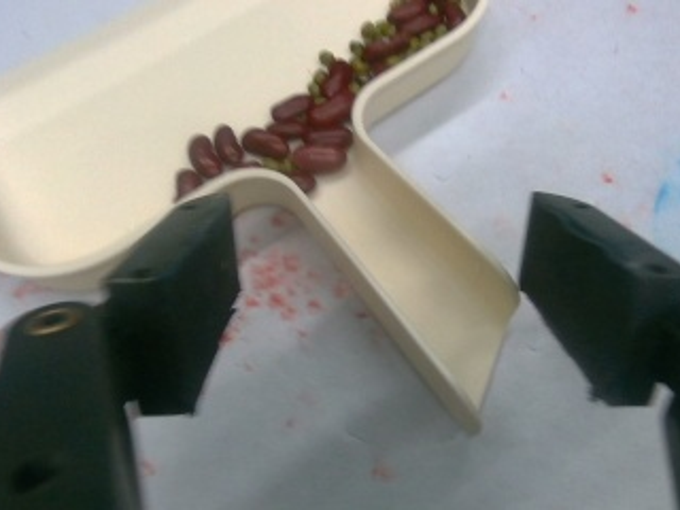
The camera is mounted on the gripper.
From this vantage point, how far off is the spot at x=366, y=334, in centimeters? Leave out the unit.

12.2

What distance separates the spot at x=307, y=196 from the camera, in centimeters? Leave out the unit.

12.8

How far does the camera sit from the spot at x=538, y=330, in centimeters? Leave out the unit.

11.8

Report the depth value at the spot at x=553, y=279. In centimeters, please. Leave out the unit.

9.1

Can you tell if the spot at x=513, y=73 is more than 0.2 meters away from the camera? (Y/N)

N

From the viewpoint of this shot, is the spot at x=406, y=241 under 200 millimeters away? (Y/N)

Y

